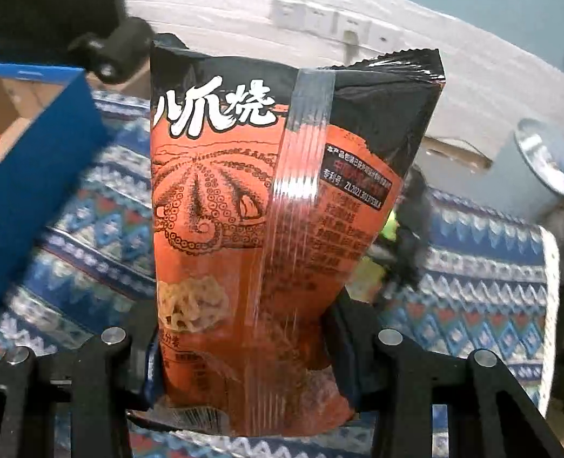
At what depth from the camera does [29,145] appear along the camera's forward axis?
254mm

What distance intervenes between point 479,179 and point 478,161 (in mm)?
60

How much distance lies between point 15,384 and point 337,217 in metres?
0.084

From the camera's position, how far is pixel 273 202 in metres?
0.073

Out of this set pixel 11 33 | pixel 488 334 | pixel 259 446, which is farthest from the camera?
pixel 11 33

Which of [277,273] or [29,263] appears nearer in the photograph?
[277,273]

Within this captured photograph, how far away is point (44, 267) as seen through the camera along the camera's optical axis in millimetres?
281

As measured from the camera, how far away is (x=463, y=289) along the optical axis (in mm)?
341

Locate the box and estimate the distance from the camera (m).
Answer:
[33, 187], 0.279 m

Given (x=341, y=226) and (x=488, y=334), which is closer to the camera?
(x=341, y=226)

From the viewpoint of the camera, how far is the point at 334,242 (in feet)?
0.256

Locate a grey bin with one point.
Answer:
[542,164]

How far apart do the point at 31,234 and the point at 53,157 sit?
3.57 inches

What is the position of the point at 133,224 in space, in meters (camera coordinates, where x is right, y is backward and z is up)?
(-0.157, -0.330, 0.002)

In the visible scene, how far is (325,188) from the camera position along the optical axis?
0.073m

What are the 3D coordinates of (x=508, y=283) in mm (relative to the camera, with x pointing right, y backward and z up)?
(274, -333, -74)

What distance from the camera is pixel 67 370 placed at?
0.064m

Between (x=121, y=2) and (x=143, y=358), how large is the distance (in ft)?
3.655

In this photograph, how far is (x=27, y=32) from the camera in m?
0.530
